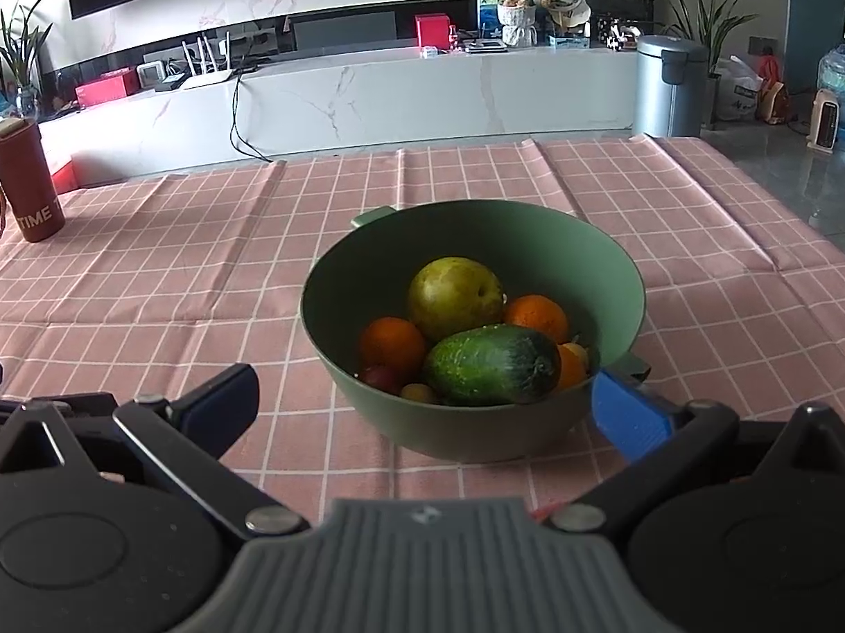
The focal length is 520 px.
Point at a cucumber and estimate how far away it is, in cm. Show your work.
Location: (487, 366)
Edges: (491, 325), (491, 404)
Span in the image = 404 − 325 = 79 px
Actual span ≈ 3.4 cm
Depth = focal length × actual span ÷ span in the image = 520 × 3.4 ÷ 79 = 22.4 cm
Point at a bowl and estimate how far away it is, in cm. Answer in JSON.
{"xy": [548, 253], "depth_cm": 35.7}
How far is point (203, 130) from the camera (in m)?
1.763
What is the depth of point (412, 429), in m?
0.232
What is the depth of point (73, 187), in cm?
175.2
